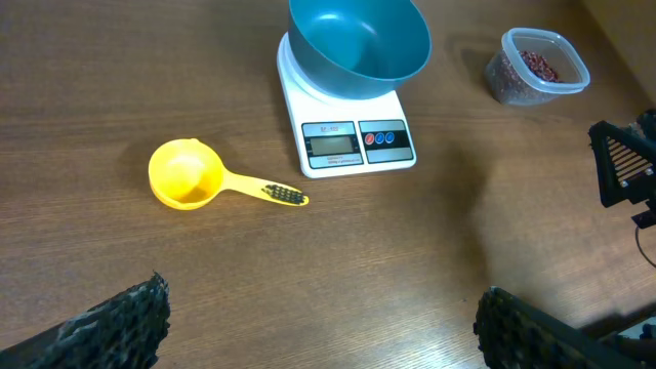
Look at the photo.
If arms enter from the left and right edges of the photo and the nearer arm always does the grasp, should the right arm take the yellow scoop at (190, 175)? No.
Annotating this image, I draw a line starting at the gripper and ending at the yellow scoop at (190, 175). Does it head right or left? Left.
